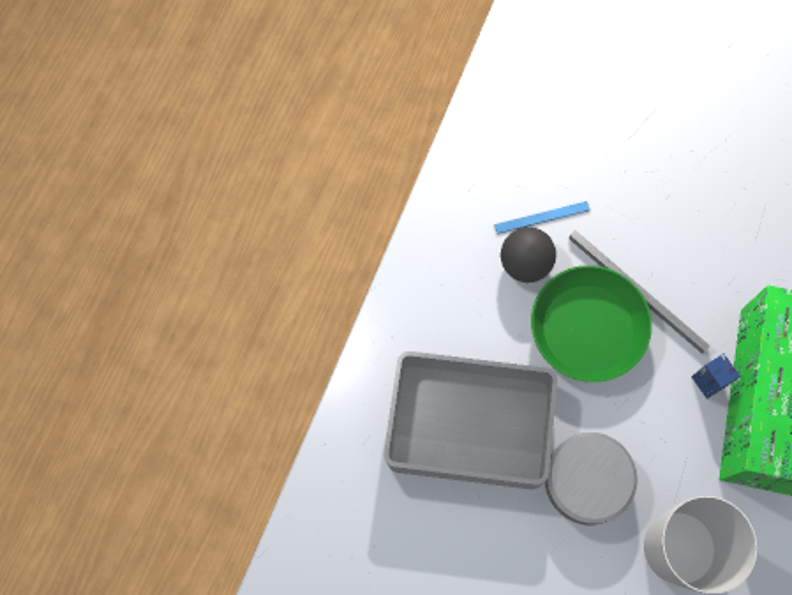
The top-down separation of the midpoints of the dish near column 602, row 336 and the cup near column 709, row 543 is 22.9 cm.
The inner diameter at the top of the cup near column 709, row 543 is 7.7 cm.
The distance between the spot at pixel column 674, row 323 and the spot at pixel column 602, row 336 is 7.4 cm.
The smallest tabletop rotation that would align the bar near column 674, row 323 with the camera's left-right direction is 45 degrees.
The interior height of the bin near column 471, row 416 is 4.6 cm.
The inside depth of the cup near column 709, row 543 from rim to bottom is 10.6 cm.
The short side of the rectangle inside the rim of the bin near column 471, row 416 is 10.1 cm.
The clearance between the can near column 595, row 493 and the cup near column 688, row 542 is 2.7 cm.
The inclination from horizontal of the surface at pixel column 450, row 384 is 0 degrees.
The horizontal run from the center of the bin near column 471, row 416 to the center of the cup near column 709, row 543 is 23.0 cm.
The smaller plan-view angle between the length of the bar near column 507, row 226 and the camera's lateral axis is 14 degrees.
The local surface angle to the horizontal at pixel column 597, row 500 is 0 degrees.
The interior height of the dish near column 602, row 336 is 2.1 cm.
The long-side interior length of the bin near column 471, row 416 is 14.5 cm.
